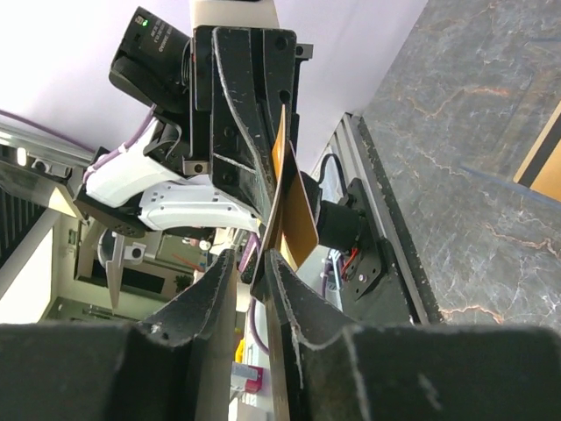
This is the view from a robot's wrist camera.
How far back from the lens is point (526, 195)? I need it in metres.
around 0.31 metres

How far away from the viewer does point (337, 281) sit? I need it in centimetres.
around 57 centimetres

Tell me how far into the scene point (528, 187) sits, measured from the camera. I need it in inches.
around 12 inches

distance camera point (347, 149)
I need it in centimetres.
around 69 centimetres

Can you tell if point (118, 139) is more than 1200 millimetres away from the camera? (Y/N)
N

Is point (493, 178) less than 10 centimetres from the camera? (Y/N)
N

